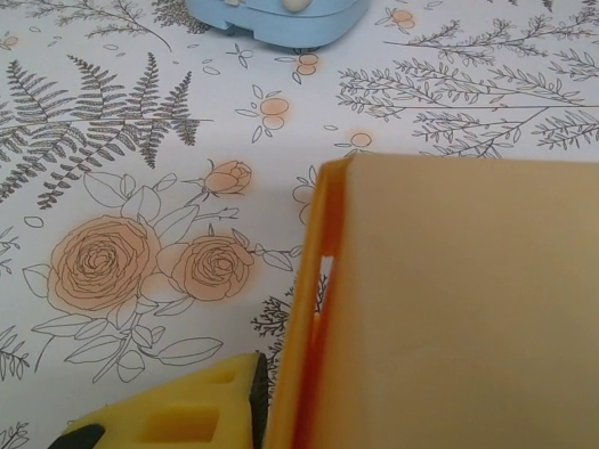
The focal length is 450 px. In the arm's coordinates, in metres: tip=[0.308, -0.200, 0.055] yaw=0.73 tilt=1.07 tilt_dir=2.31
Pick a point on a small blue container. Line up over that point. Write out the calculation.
Small blue container: pixel (299, 1)
Where the gripper would land: (289, 417)
Offset right in the picture ≈ 0.008 m
Offset up in the picture ≈ 0.153 m
Picture right, in the arm's axes = (cos(yaw), sin(yaw)) = (cos(0.73), sin(0.73)) = (0.745, 0.667)
Picture up, in the arm's axes = (-sin(yaw), cos(yaw)) = (-0.667, 0.745)
Move = offset right × picture right + offset up × picture up = 0.008 × (0.745, 0.667) + 0.153 × (-0.667, 0.745) = (-0.096, 0.119) m
New position = tip + move = (0.308, -0.200) + (-0.096, 0.119) = (0.212, -0.081) m
Distance to move = √((-0.096)² + 0.119²) = 0.153 m
Lined up before the move (within 0.02 m)? 0.153 ≥ 0.02, so no
